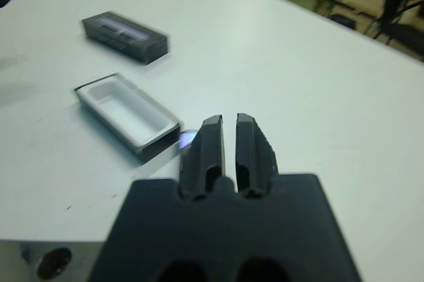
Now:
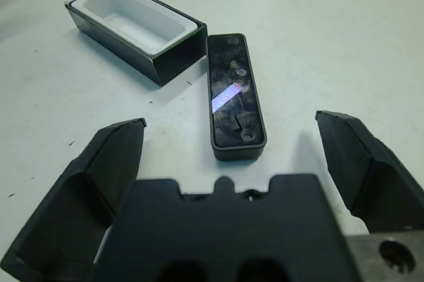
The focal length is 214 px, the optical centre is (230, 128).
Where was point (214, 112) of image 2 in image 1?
hidden
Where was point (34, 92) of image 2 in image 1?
[38, 160]
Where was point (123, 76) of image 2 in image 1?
[113, 152]
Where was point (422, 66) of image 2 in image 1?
[326, 162]
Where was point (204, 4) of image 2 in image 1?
[183, 94]
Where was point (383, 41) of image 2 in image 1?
[304, 140]
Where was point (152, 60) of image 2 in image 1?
[141, 149]
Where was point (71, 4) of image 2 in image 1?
[78, 90]
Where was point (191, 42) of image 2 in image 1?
[170, 135]
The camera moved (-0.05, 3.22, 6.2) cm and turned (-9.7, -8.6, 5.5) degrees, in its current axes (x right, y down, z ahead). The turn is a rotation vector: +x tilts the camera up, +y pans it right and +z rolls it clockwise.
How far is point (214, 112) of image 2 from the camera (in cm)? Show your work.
Match in image 1: hidden, so can't triangulate
Estimated depth ≈ 11.1 cm
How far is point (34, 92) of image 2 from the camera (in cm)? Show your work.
Match in image 1: (38, 160)
Lens distortion: small
Without the rotation = (38, 160) rotated by (9.7, 8.6, -5.5) degrees = (94, 137)
Disparity in x = 94 - 34 = 60 px
Pixels from centre = 94 - 230 = -136 px
Depth = (focal length * move right - pixels from centre * move ahead) / disparity = (214 * (-0.05) - (-136) * 6.2) / 60 = (-10.7 - (-843.2)) / 60 = 832.5 / 60 = 13.9 cm
